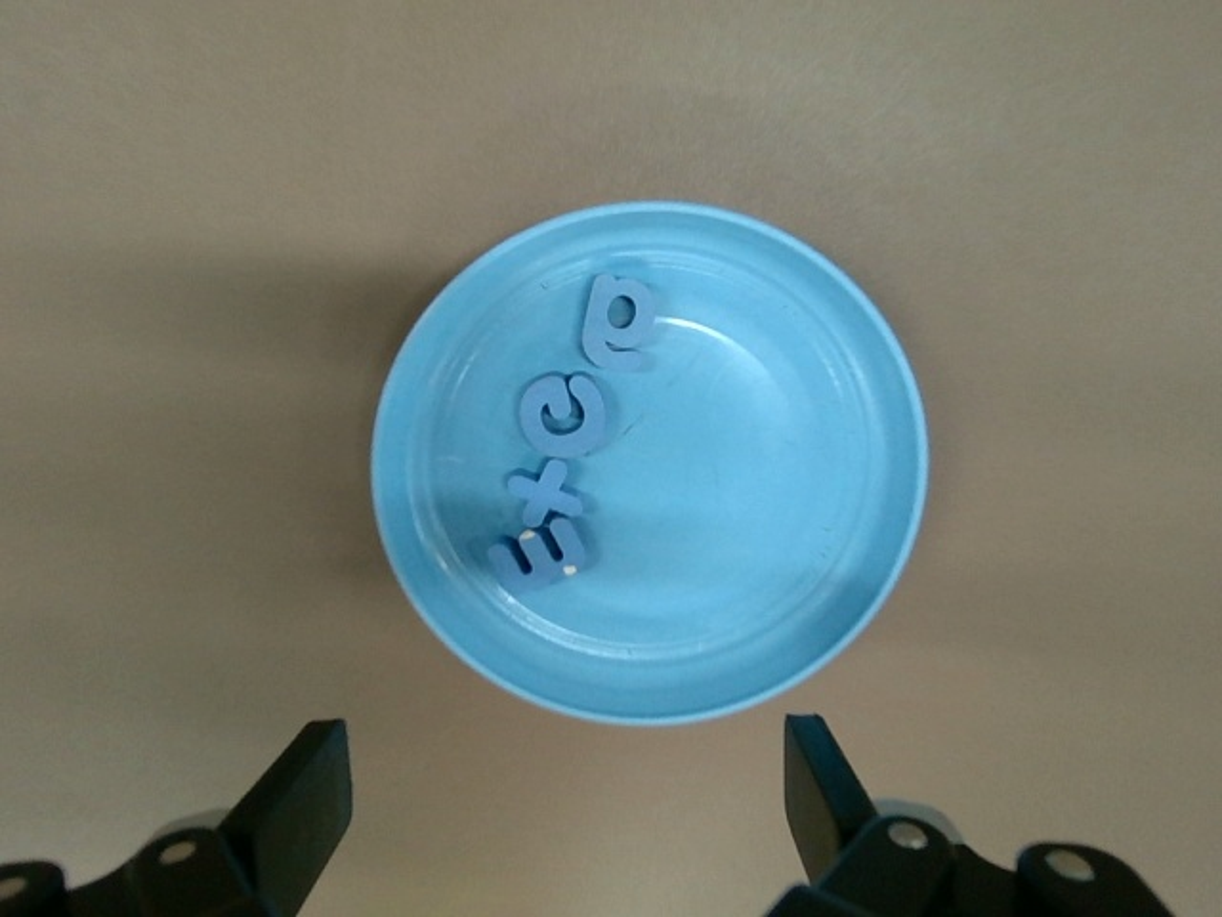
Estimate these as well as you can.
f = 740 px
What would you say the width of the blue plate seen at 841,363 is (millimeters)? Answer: Just about 194 mm.
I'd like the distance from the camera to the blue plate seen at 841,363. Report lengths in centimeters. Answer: It's about 26.5 cm away.
